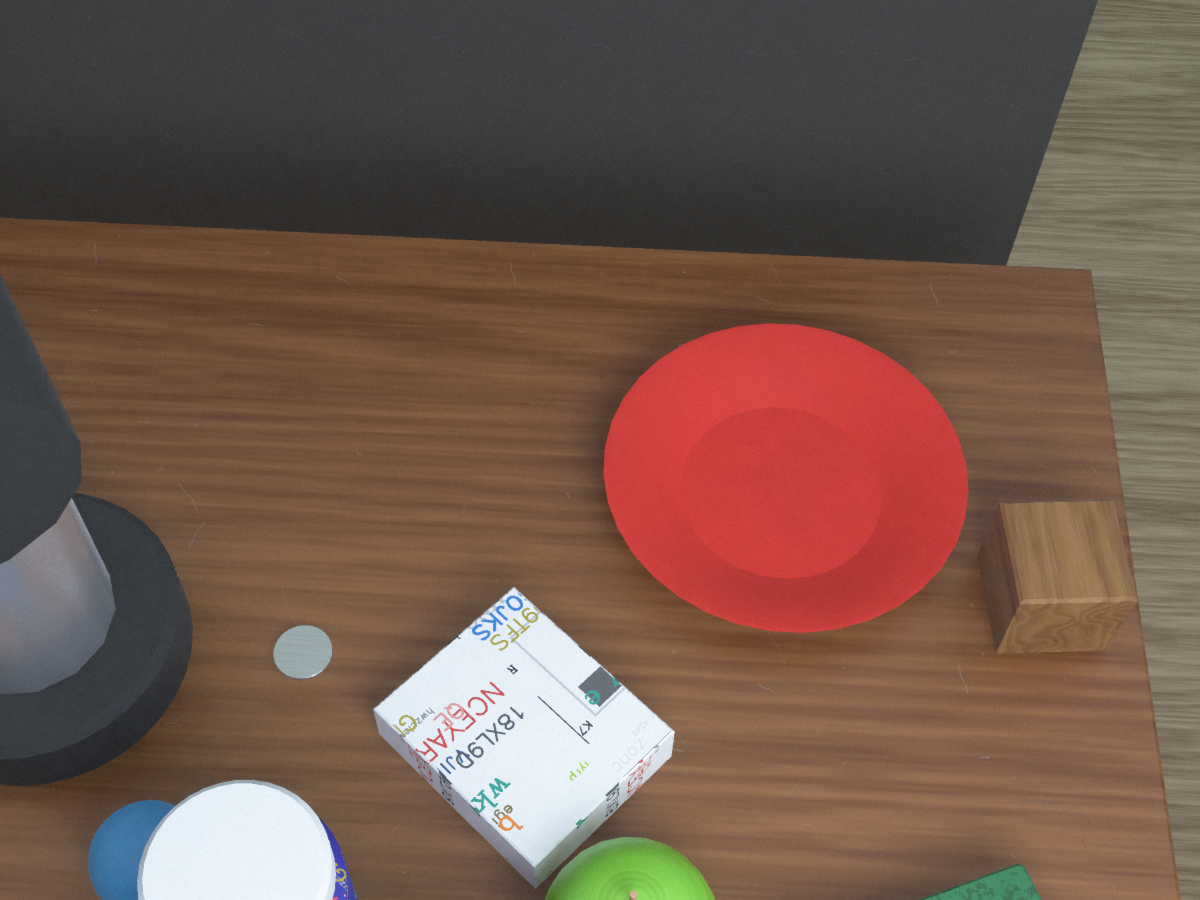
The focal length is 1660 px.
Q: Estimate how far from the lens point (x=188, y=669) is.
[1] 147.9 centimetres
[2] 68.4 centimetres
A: [2] 68.4 centimetres
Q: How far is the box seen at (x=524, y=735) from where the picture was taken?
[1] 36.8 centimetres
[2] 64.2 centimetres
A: [2] 64.2 centimetres
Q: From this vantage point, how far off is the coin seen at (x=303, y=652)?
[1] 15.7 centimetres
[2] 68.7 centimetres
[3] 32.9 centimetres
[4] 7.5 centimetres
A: [2] 68.7 centimetres
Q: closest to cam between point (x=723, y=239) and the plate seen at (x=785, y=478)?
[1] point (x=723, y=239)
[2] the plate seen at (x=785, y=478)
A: [2] the plate seen at (x=785, y=478)
